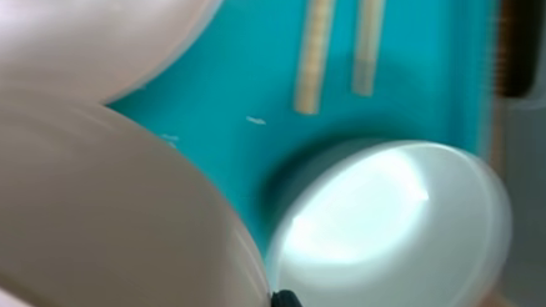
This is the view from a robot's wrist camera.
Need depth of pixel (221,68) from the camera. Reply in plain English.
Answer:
The z-distance from the camera to pixel (221,68) is 18.5 cm.
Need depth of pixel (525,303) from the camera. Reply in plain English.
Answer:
The z-distance from the camera to pixel (525,303) is 26.3 cm.
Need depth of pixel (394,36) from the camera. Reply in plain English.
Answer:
The z-distance from the camera to pixel (394,36) is 20.0 cm.
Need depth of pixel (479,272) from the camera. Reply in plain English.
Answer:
The z-distance from the camera to pixel (479,272) is 21.1 cm.
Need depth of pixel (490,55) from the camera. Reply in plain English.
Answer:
The z-distance from the camera to pixel (490,55) is 20.9 cm.
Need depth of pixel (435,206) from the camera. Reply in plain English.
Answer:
The z-distance from the camera to pixel (435,206) is 22.1 cm.
